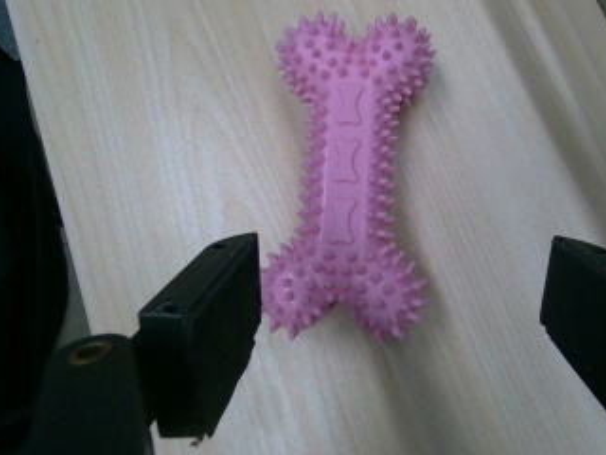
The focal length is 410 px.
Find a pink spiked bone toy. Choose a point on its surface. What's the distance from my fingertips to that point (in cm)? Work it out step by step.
Where the fingertips would meet: pixel (393, 251), depth ≈ 11.2 cm
Pink spiked bone toy: pixel (355, 78), depth ≈ 14.7 cm
Forward = object depth − fingertip depth = 14.7 − 11.2 = 3.5 cm
Right of the fingertips ≈ -1.1 cm
Down from the fingertips ≈ -6.0 cm
Total distance = √(forward² + right² + down²) = √(3.5² + (-1.1)² + (-6.0)²) = 7.0 cm
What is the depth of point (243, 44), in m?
0.179
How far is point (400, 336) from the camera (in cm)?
13.6
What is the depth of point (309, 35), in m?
0.150
